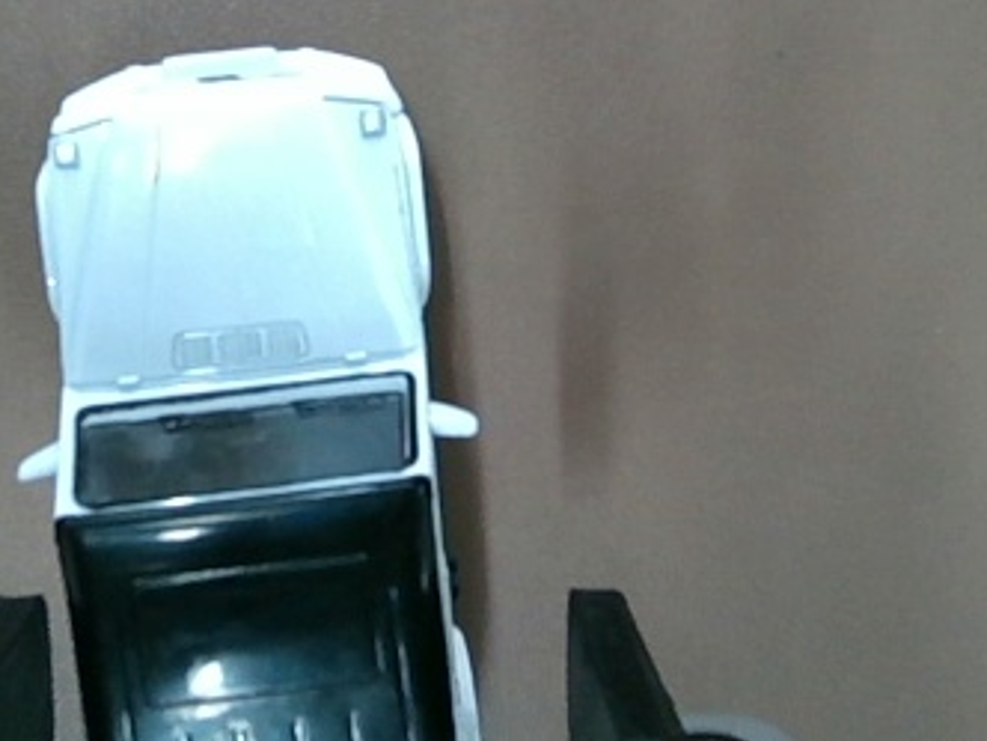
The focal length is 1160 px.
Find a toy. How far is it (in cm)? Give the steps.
Location: (233, 203)
Opposite edges: (58, 481), (435, 472)
Size in the image = √((435 - 58)² + (481 - 472)²) = 377 px
Actual size ≈ 4.2 cm
Distance = focal length · actual size / size in the image = 1160 · 4.2 / 377 = 12.9 cm
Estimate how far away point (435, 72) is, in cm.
17.3
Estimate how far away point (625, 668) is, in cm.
13.2
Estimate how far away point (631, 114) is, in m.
0.175
